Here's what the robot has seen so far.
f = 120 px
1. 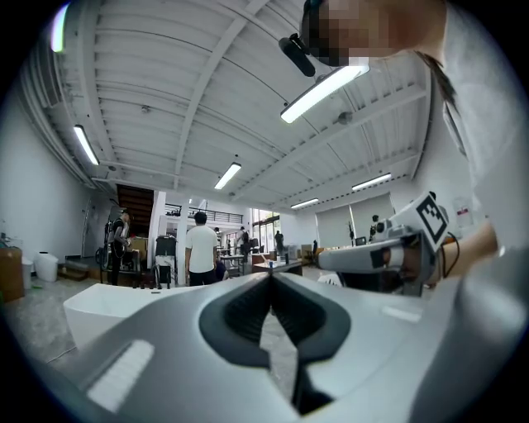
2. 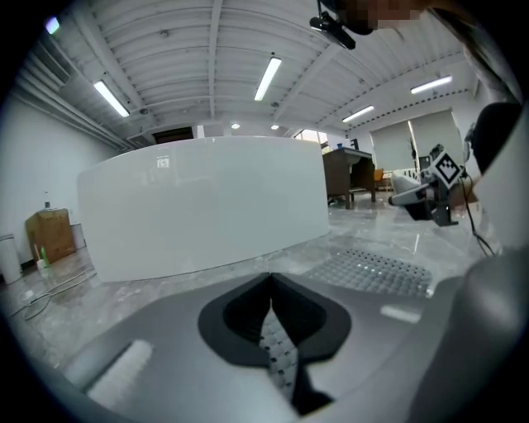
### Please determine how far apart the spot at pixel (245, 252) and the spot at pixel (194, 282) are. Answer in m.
0.24

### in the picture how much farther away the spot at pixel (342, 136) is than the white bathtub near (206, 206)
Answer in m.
3.93

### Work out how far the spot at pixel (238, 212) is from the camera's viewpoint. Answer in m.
0.51

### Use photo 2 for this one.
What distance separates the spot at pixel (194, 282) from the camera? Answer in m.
0.38

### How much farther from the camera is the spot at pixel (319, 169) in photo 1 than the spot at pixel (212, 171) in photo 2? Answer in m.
2.59

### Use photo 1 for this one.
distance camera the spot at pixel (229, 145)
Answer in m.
2.14

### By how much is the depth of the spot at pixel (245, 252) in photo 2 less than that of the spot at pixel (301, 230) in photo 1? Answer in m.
5.10

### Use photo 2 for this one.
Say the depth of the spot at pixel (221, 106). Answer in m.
2.65

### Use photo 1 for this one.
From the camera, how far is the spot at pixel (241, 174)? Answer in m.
3.10

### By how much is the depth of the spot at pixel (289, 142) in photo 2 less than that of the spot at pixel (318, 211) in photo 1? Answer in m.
4.69

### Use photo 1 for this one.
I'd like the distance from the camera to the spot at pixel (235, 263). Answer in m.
4.19

